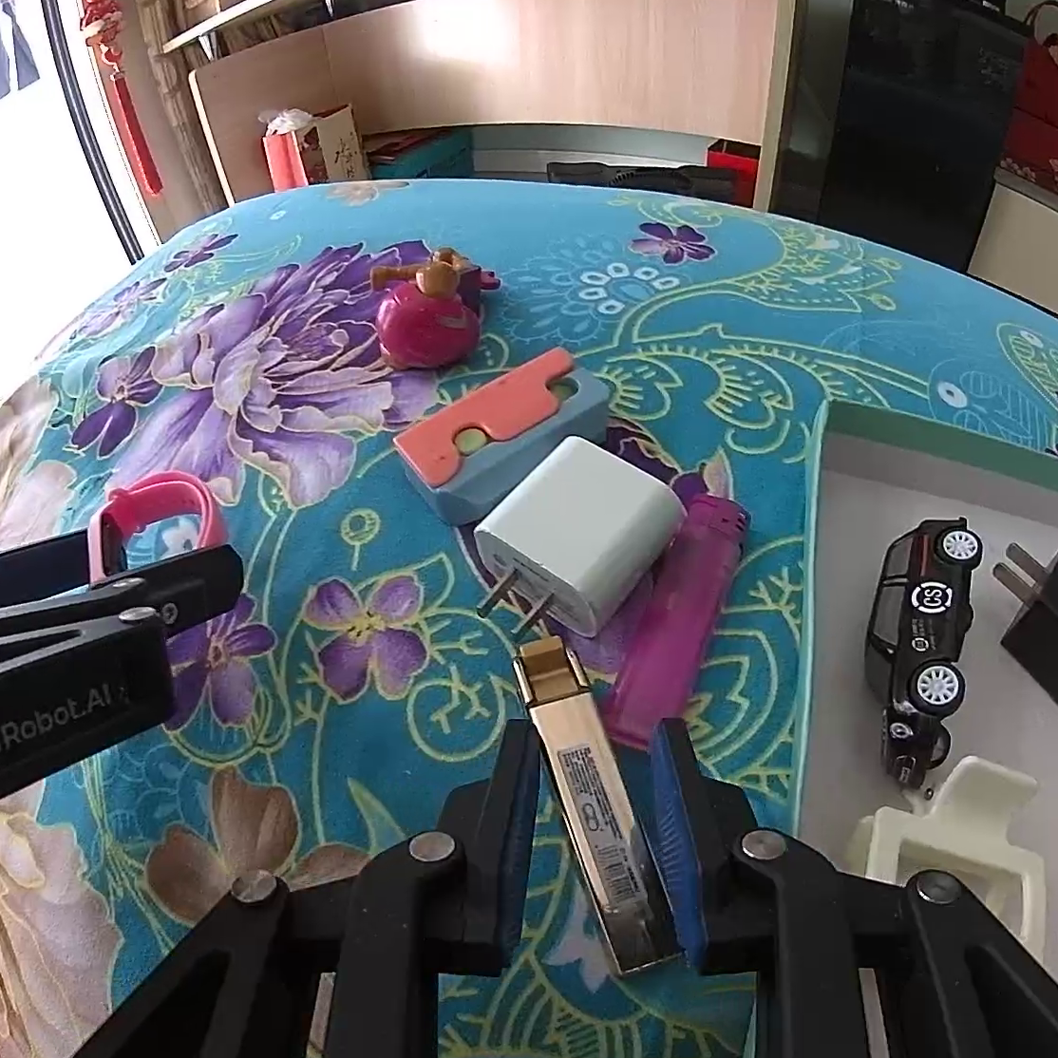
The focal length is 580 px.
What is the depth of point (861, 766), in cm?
13.4
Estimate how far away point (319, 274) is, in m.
0.279
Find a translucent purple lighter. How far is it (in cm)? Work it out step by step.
Location: (662, 665)
Edges: (646, 609), (710, 634)
Span in the image = sqrt((710 - 646)^2 + (634 - 609)^2) = 69 px
True span: about 1.9 cm
Depth = focal length * true span / span in the image = 580 * 1.9 / 69 = 16.0 cm
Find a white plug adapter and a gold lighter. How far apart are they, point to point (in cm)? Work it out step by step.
White plug adapter: pixel (582, 528), depth: about 15.2 cm
Gold lighter: pixel (609, 845), depth: about 11.3 cm
Offset in the image plane: about 7.0 cm
Depth offset = 15.2 - 11.3 = 3.9 cm
Straight-line distance = sqrt(offset in the image plane^2 + depth offset^2) = sqrt(7.0^2 + 3.9^2) = 8.0 cm
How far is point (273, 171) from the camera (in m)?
0.958
